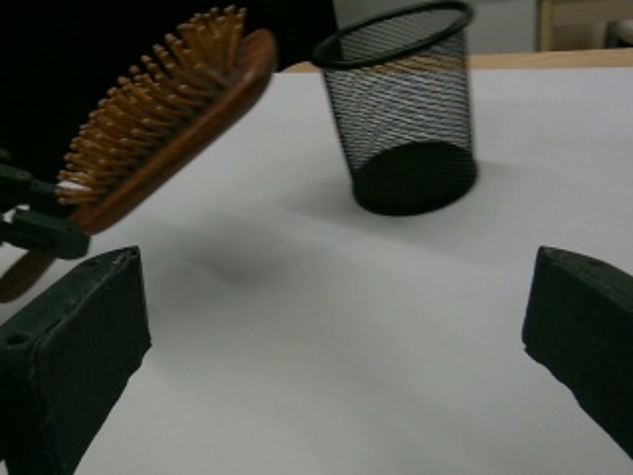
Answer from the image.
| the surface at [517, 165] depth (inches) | 10.9 |
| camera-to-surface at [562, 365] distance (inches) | 3.5 |
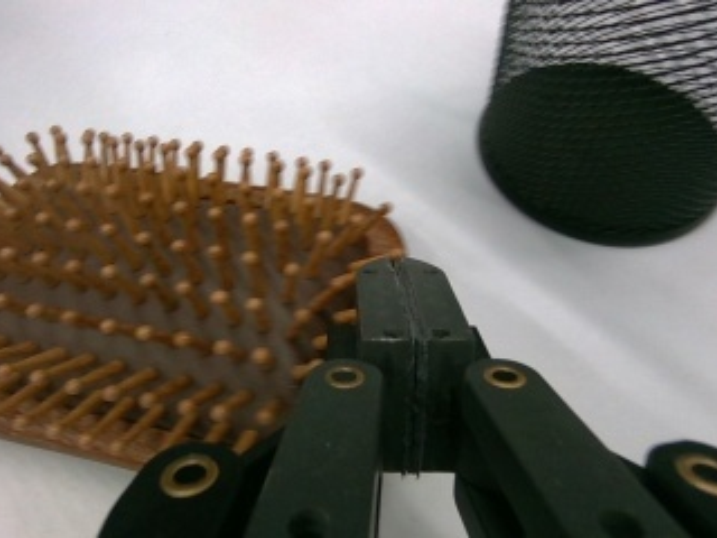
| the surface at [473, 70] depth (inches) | 7.8 |
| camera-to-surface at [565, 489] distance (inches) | 1.9 |
